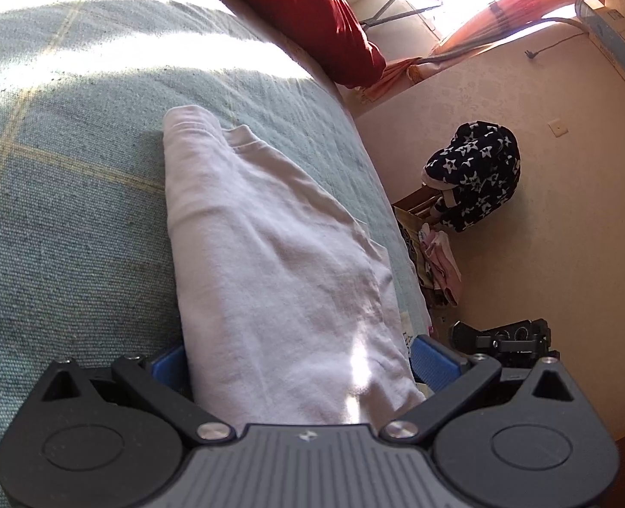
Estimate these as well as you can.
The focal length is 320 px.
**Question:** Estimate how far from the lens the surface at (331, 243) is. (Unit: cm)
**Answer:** roughly 24.7 centimetres

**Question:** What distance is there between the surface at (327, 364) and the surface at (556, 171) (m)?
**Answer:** roughly 1.568 metres

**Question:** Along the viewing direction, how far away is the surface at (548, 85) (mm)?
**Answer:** roughly 1154 millimetres

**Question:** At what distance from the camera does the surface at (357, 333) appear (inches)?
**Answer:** roughly 8.5 inches

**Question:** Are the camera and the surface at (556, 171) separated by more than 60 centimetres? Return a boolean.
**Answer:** true

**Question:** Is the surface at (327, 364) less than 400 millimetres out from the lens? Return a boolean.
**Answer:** true

